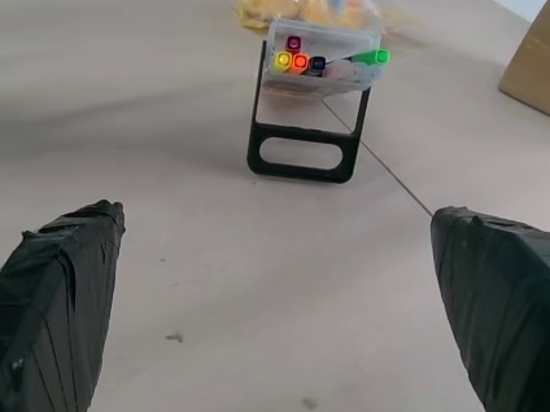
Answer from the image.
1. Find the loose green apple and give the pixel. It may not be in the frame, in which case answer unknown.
unknown
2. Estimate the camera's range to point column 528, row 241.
approx. 0.079 meters
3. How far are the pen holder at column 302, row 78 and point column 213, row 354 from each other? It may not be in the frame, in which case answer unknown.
approx. 0.181 meters
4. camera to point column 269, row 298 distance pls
approx. 0.292 meters
